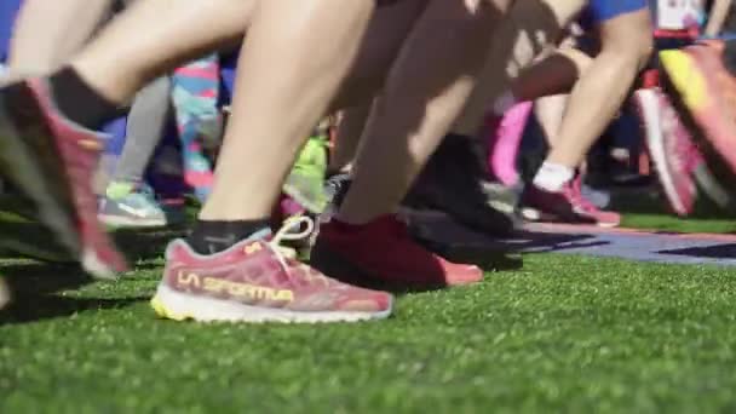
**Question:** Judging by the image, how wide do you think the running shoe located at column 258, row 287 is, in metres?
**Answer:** about 0.105 m

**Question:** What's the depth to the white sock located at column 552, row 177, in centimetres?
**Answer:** about 454.2 cm

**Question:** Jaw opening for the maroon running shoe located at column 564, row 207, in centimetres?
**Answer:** about 9.5 cm

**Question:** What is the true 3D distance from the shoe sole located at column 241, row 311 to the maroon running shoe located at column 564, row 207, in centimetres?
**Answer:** about 245.3 cm

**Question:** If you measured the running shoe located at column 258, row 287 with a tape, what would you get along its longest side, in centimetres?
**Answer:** about 26.7 cm

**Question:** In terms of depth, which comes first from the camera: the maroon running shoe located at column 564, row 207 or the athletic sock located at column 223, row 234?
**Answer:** the athletic sock

